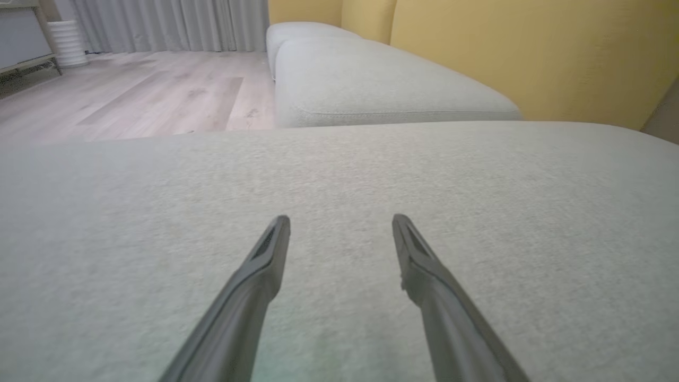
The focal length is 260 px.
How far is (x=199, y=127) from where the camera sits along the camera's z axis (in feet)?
3.961

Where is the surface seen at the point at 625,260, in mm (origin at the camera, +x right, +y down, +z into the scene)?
(179, 36, 152)

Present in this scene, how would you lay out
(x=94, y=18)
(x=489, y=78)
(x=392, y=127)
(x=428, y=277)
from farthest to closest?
(x=94, y=18) → (x=489, y=78) → (x=392, y=127) → (x=428, y=277)

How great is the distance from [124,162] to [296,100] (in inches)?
14.31

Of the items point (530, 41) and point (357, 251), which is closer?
point (357, 251)

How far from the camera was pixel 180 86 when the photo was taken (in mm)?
1746

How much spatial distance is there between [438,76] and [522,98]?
0.219 metres

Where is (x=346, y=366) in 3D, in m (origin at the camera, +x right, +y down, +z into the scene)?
(0.003, 0.067, 0.105)

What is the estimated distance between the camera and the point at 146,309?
0.389 ft

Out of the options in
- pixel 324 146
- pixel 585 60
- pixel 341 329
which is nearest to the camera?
pixel 341 329

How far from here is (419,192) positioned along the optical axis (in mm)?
197

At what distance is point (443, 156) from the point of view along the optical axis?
0.816ft

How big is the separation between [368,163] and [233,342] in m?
0.192

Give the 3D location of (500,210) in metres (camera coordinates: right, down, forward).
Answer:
(0.115, 0.006, 0.183)

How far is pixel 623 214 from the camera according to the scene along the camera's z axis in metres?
0.188

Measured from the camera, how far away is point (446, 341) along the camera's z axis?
0.064 metres

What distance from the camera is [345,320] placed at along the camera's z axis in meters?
0.119

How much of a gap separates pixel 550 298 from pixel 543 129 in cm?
31.6

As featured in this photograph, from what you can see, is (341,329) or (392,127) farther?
(392,127)

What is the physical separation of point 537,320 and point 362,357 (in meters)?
0.088

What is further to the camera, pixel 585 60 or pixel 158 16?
pixel 158 16

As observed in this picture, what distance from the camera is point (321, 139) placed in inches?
11.03

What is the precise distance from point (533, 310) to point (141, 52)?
3.897 metres
